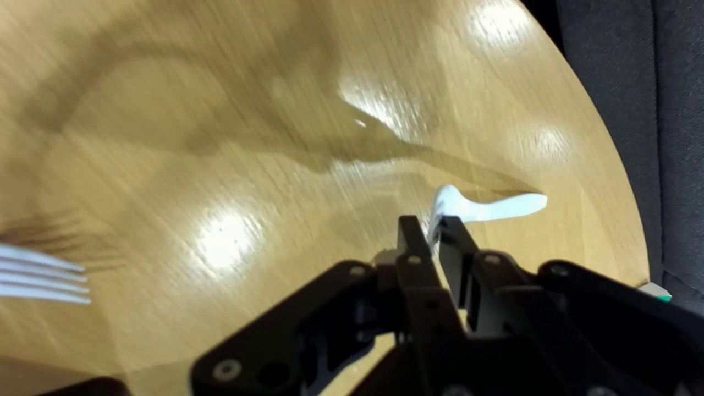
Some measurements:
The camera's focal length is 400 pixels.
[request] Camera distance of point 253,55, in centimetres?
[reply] That's 15.2 cm.
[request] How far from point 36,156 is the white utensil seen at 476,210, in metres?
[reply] Best guess: 0.209 m.
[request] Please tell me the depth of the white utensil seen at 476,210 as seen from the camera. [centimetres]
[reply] 23.9 cm, roughly.
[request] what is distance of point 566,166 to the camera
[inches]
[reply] Depth: 10.0 in.
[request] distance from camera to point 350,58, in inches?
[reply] It's 6.5 in away.
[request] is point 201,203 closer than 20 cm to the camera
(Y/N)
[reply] Y
